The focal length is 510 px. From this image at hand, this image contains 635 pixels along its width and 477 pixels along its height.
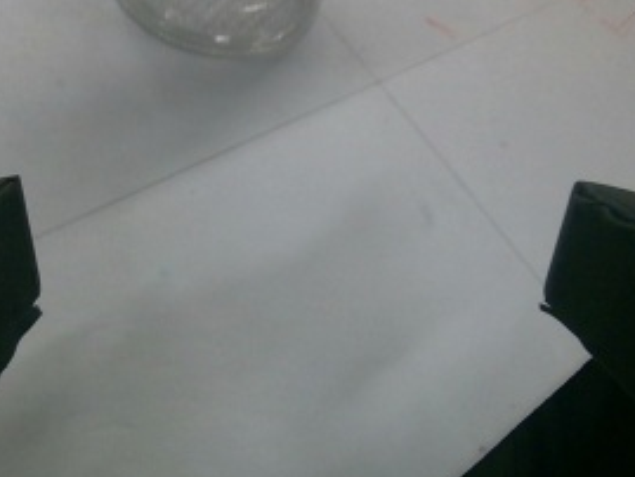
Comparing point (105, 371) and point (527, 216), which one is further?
point (527, 216)

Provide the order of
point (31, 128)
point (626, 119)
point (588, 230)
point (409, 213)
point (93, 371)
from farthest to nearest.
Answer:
point (626, 119) → point (409, 213) → point (31, 128) → point (93, 371) → point (588, 230)

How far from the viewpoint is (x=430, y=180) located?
0.534ft

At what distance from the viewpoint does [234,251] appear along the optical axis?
13.2 cm

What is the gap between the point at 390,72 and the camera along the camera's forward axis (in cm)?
17.8

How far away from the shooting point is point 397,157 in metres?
0.163

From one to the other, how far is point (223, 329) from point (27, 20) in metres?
0.111

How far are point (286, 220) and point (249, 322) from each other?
0.031 meters

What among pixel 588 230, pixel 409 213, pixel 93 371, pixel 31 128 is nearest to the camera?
pixel 588 230

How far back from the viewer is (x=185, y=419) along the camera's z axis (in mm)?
111

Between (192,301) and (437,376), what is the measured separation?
66 mm

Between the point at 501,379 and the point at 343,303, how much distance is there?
0.047 metres

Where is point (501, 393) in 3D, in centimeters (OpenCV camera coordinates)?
(4.8, 4.1, 13.9)

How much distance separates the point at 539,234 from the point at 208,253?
103 millimetres

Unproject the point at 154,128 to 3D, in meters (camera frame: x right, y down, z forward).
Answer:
(-0.046, -0.031, 0.141)

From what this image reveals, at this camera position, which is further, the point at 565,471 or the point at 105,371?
the point at 565,471

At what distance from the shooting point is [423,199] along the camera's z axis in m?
0.159

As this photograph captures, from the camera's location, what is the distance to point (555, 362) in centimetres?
14.9

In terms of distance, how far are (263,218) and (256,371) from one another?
4.2 centimetres

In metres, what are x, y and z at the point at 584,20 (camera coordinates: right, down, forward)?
(0.109, -0.090, 0.224)

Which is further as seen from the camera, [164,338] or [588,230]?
[164,338]

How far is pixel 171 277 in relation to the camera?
124 millimetres

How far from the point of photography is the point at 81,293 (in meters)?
0.115
